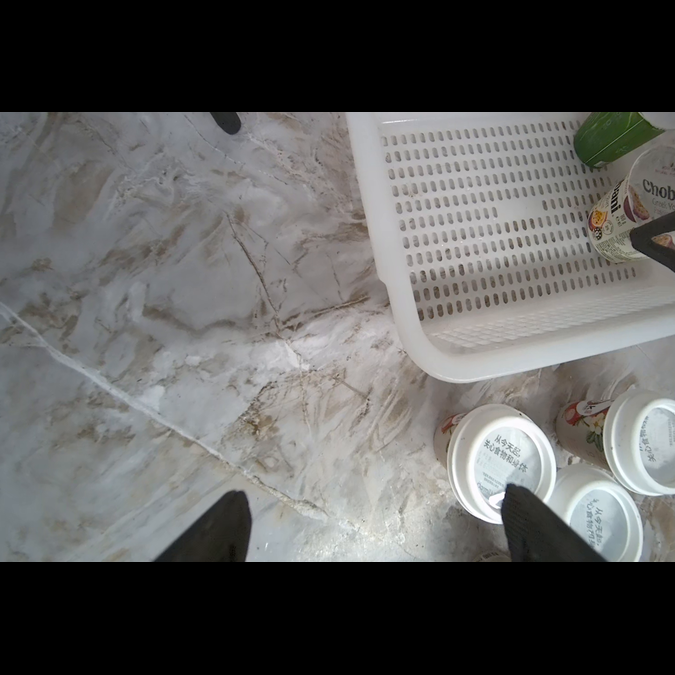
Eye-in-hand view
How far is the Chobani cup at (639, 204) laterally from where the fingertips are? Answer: 21.6 centimetres to the right, approximately.
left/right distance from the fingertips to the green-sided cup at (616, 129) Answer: 20.8 centimetres to the right.
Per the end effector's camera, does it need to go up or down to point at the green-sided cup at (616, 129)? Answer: I'd say up.
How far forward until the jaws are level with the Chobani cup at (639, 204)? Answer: Around 20.5 centimetres to go.
